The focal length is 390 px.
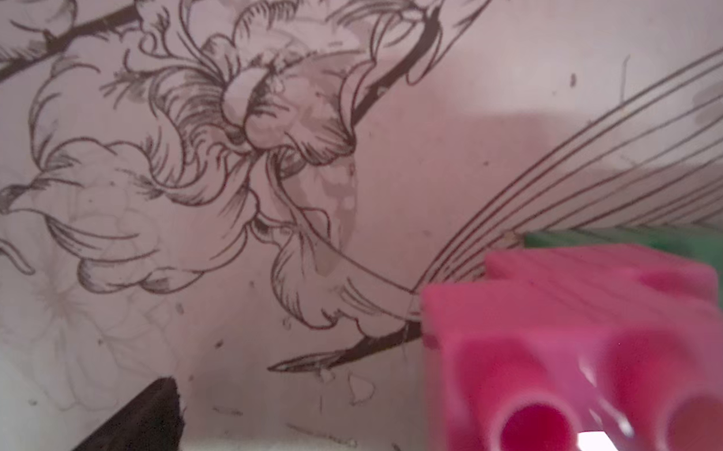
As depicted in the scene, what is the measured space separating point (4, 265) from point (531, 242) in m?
0.136

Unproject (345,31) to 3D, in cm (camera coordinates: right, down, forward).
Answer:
(-0.4, -4.6, 9.4)

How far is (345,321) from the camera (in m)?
0.104

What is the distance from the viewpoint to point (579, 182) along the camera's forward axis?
0.319 feet

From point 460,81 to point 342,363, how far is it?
2.95 inches

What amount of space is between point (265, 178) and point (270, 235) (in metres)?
0.014

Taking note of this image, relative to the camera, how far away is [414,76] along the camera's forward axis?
9.5 cm

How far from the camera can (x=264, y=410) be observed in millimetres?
108

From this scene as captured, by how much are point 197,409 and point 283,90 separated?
81 mm

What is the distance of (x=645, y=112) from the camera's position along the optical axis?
0.310 feet

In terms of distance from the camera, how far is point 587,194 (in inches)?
3.85

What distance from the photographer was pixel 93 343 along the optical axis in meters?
0.107

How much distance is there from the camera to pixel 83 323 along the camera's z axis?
4.19 inches

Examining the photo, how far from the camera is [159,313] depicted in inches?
4.15

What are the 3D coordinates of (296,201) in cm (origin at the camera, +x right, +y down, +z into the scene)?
(-1.7, -0.6, 10.0)

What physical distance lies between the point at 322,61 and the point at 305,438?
9.2cm

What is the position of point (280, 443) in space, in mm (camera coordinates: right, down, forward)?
(-21, 53, 109)

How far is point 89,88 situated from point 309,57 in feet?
0.186
